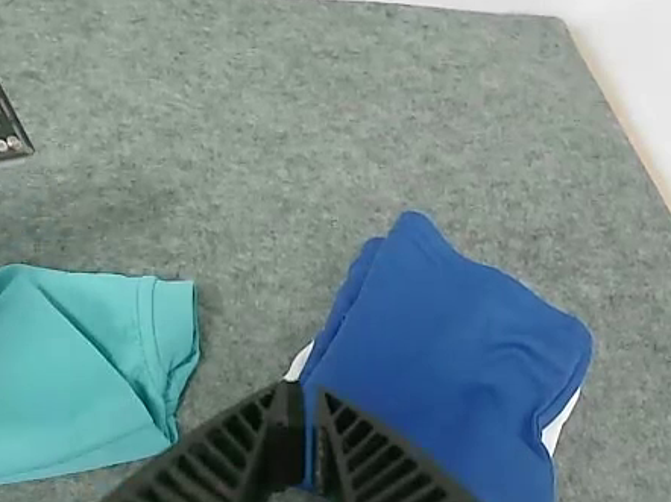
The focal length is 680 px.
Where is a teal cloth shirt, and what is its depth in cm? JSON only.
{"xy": [49, 373], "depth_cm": 33.3}
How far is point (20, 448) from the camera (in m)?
0.324
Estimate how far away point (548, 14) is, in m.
0.652
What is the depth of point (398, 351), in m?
0.377
